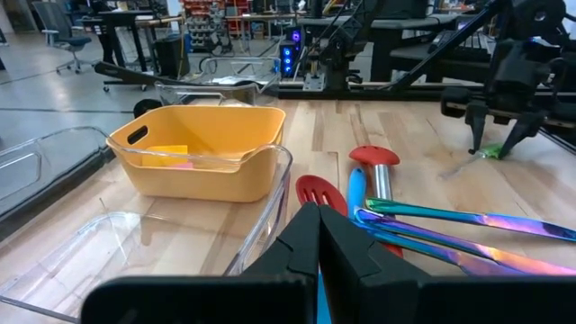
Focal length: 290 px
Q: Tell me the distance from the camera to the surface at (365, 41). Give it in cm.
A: Around 64.8 cm
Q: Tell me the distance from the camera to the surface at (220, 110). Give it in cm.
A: Around 44.9 cm
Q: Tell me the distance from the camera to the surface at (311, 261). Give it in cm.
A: Around 6.5 cm
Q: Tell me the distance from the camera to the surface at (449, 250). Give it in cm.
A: Around 26.7 cm
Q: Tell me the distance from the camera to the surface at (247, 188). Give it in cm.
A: Around 34.4 cm
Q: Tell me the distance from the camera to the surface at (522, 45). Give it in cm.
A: Around 42.8 cm
